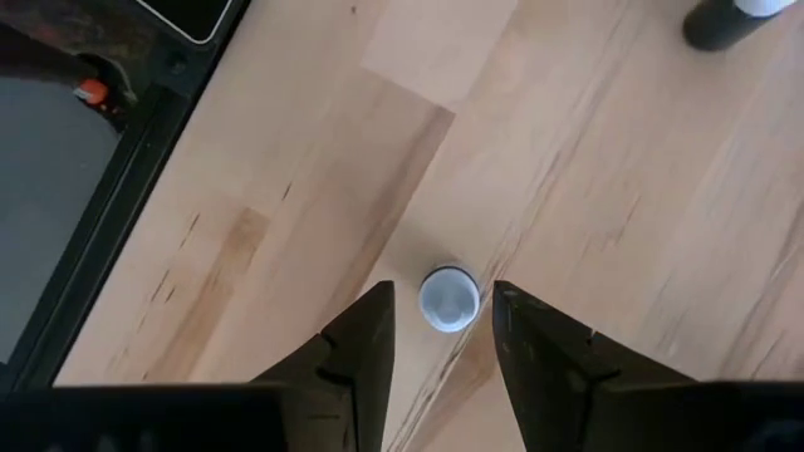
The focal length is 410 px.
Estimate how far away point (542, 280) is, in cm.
14.9
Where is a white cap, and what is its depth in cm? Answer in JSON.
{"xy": [449, 299], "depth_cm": 12.0}
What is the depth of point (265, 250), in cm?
15.8
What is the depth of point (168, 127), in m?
0.16
